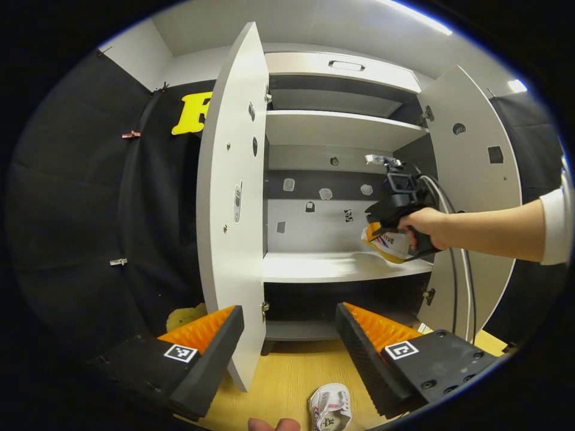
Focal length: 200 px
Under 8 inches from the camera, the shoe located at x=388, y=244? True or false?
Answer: false
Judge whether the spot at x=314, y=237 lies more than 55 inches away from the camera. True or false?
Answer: false
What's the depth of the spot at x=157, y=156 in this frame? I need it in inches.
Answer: 30.4
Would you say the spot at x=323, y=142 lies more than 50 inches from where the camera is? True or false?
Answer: false
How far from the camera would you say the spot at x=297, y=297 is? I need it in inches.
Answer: 24.4
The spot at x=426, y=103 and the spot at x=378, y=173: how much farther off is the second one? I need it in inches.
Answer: 11.7
